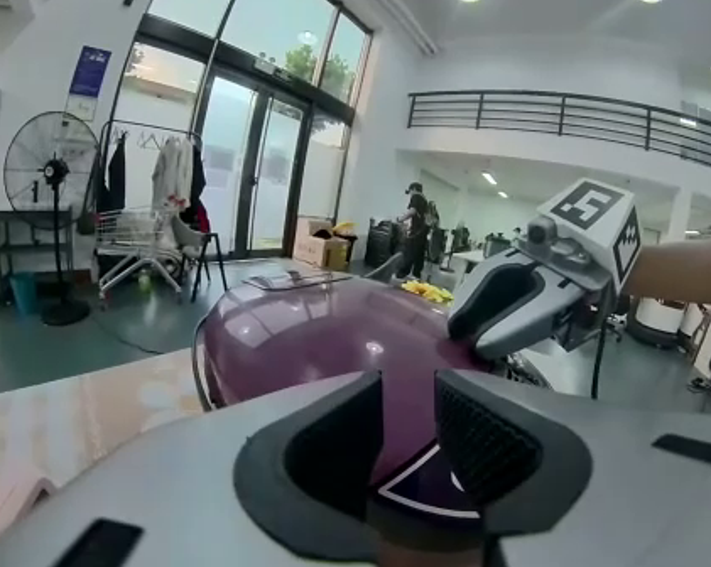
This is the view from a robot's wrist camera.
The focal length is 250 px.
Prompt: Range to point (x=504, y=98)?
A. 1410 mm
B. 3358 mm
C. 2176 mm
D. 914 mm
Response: B.

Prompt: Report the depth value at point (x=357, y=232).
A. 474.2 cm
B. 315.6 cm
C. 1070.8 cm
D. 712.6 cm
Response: A.

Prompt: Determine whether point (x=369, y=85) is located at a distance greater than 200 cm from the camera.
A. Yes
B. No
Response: A.

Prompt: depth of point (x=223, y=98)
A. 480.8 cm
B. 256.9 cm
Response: B.

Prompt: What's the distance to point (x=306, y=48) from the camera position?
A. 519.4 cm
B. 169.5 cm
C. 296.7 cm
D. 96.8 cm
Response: C.

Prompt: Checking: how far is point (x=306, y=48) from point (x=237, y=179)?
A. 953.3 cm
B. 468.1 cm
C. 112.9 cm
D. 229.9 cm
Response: D.

